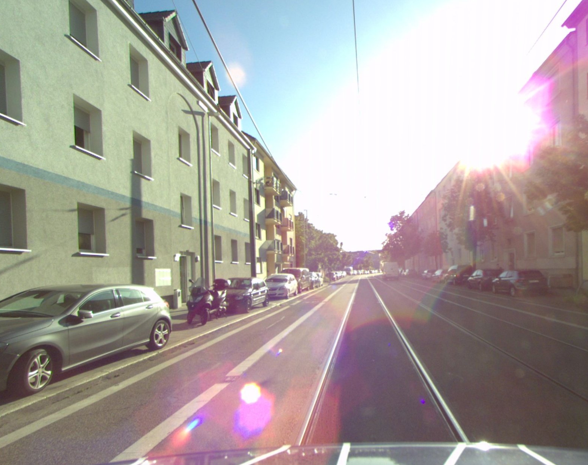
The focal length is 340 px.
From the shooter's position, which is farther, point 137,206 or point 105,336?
point 137,206

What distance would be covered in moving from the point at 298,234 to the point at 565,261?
34.4 m

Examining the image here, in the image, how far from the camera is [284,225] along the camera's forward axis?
3596cm

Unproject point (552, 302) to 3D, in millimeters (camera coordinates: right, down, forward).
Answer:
(11868, 3120, 13712)

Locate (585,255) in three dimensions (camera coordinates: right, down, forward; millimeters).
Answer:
(15272, 1107, 15665)

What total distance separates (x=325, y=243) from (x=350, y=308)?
3549 cm

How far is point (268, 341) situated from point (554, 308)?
1151 centimetres

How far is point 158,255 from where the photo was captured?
14531 millimetres

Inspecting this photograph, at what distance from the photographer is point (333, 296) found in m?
22.0

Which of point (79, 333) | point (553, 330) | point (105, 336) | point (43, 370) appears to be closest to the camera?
point (43, 370)

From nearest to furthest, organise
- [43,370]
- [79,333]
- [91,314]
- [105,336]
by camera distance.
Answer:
[43,370], [79,333], [105,336], [91,314]

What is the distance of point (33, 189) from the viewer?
32.3 feet

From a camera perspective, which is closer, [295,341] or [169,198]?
[295,341]

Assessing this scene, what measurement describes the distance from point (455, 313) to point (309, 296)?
41.1ft

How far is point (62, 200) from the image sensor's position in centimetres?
1059

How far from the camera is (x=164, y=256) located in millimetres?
14966

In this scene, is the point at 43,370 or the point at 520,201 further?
the point at 520,201

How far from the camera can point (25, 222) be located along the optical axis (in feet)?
31.2

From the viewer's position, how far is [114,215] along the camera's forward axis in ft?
41.0

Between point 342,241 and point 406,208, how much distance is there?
72.8ft

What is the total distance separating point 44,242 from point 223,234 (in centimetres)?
1124

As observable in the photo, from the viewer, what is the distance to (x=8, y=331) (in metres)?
5.41

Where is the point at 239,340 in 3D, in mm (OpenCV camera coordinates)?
(-1348, 2844, 9000)
